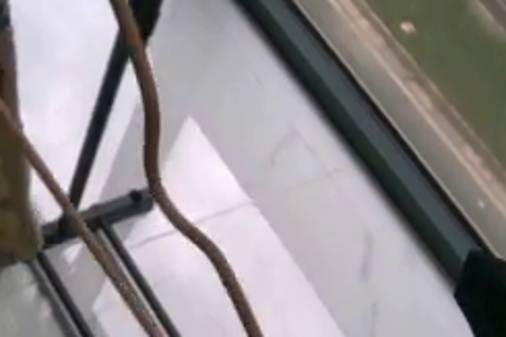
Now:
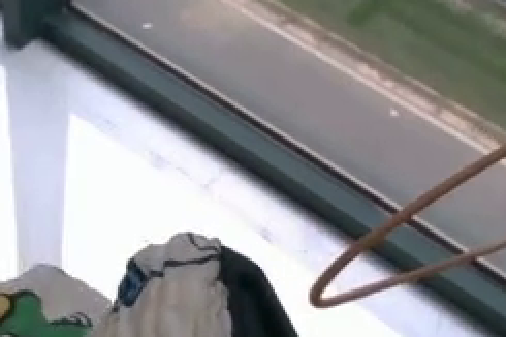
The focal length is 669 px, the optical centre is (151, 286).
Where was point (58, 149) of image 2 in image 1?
[206, 89]
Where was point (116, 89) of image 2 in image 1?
[276, 55]
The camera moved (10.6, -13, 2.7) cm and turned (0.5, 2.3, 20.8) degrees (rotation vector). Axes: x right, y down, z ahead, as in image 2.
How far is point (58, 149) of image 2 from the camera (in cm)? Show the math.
In image 1: (206, 89)
Lens distortion: small
With the camera's turn undone = (206, 89) rotated by (-0.5, -2.3, -20.8) degrees = (107, 93)
Shift in y = 93 - 149 = -56 px
Pixels from centre = 93 - 286 = -193 px
Depth = (focal length · move down - pixels from centre · move ahead) / shift = (669 · (-13) - (-193) · 2.7) / (-56) = (-8697 - (-521.1)) / (-56) = -8175.9 / (-56) = 146.0 cm
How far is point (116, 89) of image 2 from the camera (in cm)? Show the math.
In image 1: (276, 55)
Lens distortion: small
With the camera's turn undone = (276, 55) rotated by (-0.5, -2.3, -20.8) degrees = (160, 38)
Shift in y = 38 - 89 = -51 px
Pixels from centre = 38 - 286 = -248 px
Depth = (focal length · move down - pixels from centre · move ahead) / shift = (669 · (-13) - (-248) · 2.7) / (-51) = (-8697 - (-669.6)) / (-51) = -8027.4 / (-51) = 157.4 cm
